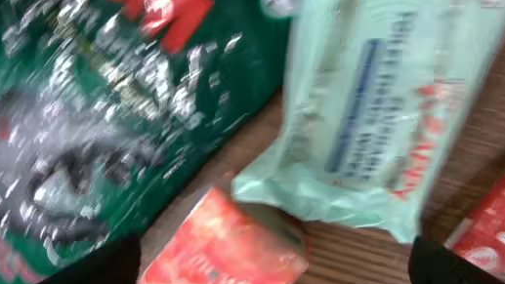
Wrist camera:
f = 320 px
1. Suppose the green pouch seen at (112, 106) slid a tiny bit right within the picture. Would its on-screen distance from the pale green pack seen at (395, 106) grow?
a) yes
b) no
b) no
2. To check whether a tray fits between them, you run a ruler from the pale green pack seen at (395, 106) toward the green pouch seen at (112, 106). Which way in the picture does it point, left or right?
a) right
b) left
b) left
